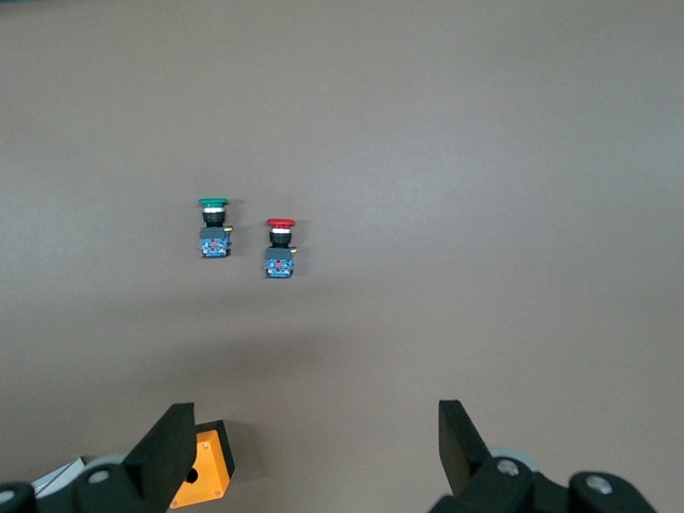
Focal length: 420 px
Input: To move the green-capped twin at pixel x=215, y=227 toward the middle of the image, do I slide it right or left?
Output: right
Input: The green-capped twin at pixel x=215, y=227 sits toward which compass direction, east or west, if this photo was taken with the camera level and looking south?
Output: east
